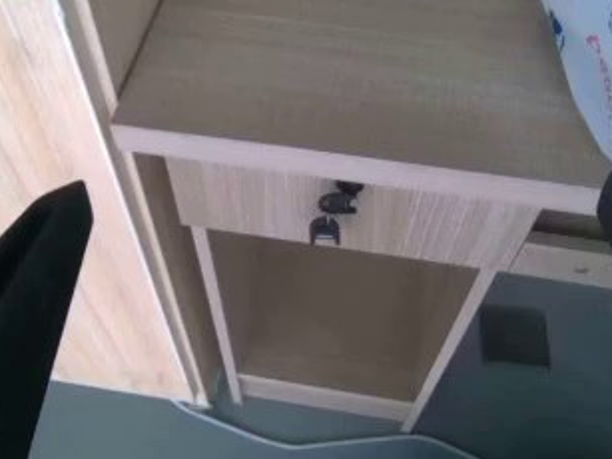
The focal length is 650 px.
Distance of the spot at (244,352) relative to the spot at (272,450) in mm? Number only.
204
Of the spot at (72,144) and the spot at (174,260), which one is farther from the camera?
spot at (174,260)
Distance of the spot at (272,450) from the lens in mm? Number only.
1079
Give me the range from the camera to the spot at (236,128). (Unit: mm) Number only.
463
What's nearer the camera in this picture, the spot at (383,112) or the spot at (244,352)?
spot at (383,112)
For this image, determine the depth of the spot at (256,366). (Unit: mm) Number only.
997
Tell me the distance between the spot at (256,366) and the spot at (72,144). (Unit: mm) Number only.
580
